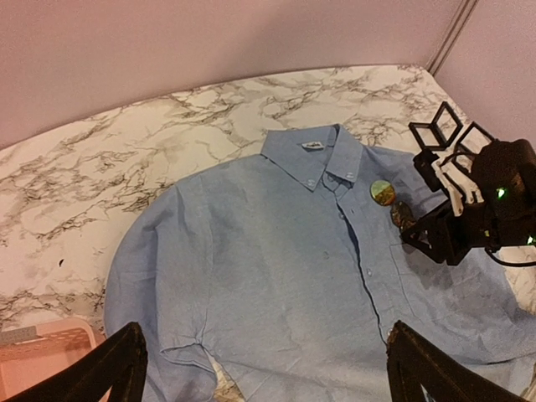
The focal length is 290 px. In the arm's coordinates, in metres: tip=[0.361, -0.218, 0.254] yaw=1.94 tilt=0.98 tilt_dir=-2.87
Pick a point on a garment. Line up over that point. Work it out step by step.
Garment: at (266, 264)
Where the gripper would land: (237, 349)
Gap right in the image: about 0.034 m
Gap up in the image: about 0.107 m
Image right, in the arm's axes = (cos(yaw), sin(yaw)) = (cos(1.94), sin(1.94)) = (-0.361, 0.933)
Image up, in the arm's axes = (-sin(yaw), cos(yaw)) = (-0.933, -0.361)
Move = gap right * image right + gap up * image up = 0.034 * (-0.361, 0.933) + 0.107 * (-0.933, -0.361) = (-0.112, -0.007) m
New position = tip + move = (0.361, -0.218) + (-0.112, -0.007) = (0.249, -0.225) m
Distance to move = sqrt((-0.112)^2 + (-0.007)^2) = 0.112 m
Lined up before the move (within 0.02 m)? 0.112 >= 0.02, so no
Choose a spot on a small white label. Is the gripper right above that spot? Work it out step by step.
Small white label: at (315, 146)
Where the gripper would land: (237, 349)
Gap right in the image: about 0.114 m
Gap up in the image: about 0.305 m
Image right, in the arm's axes = (cos(yaw), sin(yaw)) = (cos(1.94), sin(1.94)) = (-0.361, 0.933)
Image up, in the arm's axes = (-sin(yaw), cos(yaw)) = (-0.933, -0.361)
Move = gap right * image right + gap up * image up = 0.114 * (-0.361, 0.933) + 0.305 * (-0.933, -0.361) = (-0.326, -0.004) m
New position = tip + move = (0.361, -0.218) + (-0.326, -0.004) = (0.035, -0.222) m
Distance to move = sqrt((-0.326)^2 + (-0.004)^2) = 0.326 m
Lined up (within 0.02 m)? 0.326 >= 0.02, so no
